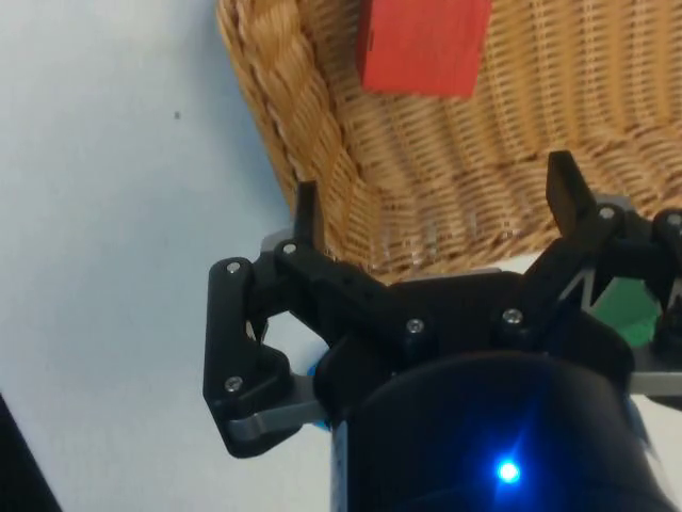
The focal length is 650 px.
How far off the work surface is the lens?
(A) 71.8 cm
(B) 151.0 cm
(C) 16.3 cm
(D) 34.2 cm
D
